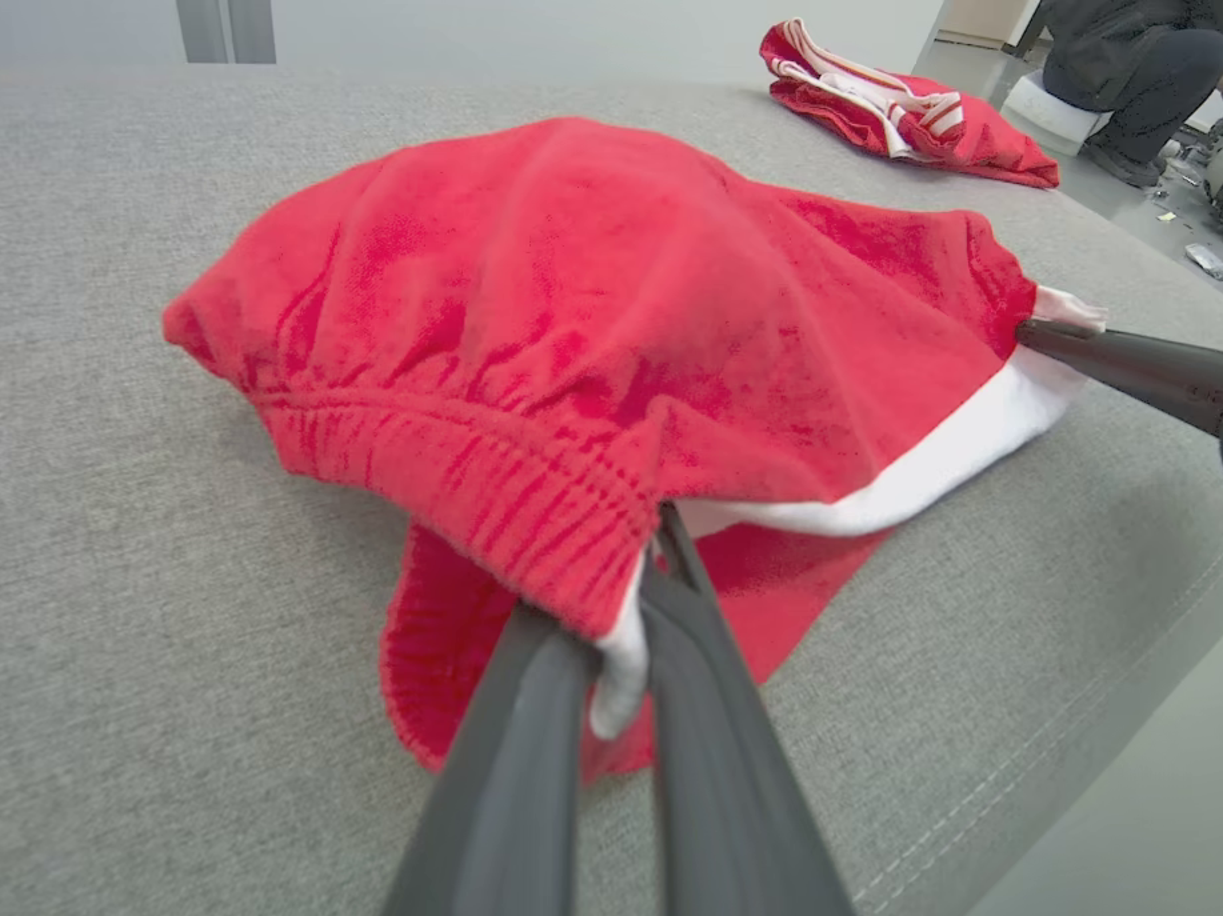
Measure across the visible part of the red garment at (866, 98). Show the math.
Actual size: about 25.2 cm
Endpoints: (759, 51), (1056, 183)
Size in the image = sqrt((1056 - 759)^2 + (183 - 51)^2) = 325 px
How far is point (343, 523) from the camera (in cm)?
15.4
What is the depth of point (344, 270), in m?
0.13
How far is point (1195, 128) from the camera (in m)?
2.44
